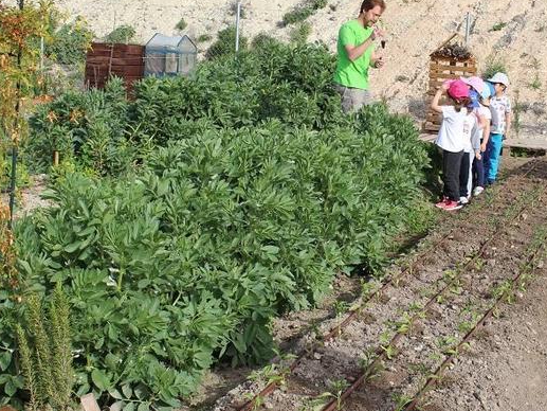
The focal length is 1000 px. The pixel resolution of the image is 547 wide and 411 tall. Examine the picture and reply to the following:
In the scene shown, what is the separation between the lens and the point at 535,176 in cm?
1382

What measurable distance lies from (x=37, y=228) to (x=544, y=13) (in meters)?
23.5

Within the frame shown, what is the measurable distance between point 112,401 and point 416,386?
185cm

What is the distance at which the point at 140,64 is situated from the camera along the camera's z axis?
20.1m

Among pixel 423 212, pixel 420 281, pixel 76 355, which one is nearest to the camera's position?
pixel 76 355

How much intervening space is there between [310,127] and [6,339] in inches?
222

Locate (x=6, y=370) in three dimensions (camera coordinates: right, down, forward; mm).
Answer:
(-1431, 885, 5503)

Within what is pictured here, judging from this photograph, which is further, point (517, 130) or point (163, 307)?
point (517, 130)

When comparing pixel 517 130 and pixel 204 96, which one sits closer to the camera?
pixel 204 96

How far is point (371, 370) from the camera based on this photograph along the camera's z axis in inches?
248

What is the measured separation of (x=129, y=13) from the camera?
36152 millimetres

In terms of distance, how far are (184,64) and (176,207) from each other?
16.7 metres

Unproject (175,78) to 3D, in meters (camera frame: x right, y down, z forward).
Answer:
(-1.24, -1.60, 12.75)

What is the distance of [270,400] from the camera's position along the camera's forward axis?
582cm

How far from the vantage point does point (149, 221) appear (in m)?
5.70

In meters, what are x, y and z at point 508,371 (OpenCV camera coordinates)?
(1.61, 1.13, 6.80)

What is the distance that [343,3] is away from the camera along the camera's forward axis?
31517 mm

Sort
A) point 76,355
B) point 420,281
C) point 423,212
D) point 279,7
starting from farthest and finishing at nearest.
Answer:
1. point 279,7
2. point 423,212
3. point 420,281
4. point 76,355

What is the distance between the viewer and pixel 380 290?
8.03 m

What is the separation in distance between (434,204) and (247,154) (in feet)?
16.8

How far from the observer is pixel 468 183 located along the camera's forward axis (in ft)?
38.5

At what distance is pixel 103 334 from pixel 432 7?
25.2m

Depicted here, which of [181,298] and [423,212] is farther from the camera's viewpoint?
[423,212]
